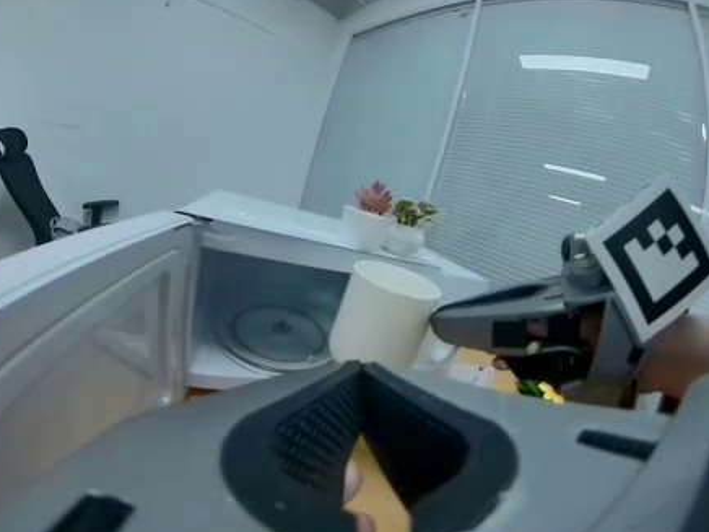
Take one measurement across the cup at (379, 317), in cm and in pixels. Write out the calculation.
Actual size ~ 7.5 cm
Opposite edges: (340, 303), (425, 334)
Apparent size = sqrt((425 - 340)**2 + (334 - 303)**2) = 90 px
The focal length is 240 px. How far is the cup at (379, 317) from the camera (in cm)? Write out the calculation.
Depth = focal length * actual size / apparent size = 240 * 7.5 / 90 = 20.0 cm
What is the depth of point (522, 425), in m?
0.048
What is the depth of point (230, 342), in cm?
34.2
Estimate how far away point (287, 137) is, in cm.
174.2
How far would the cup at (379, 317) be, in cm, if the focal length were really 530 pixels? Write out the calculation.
Depth = focal length * actual size / apparent size = 530 * 7.5 / 90 = 44.2 cm
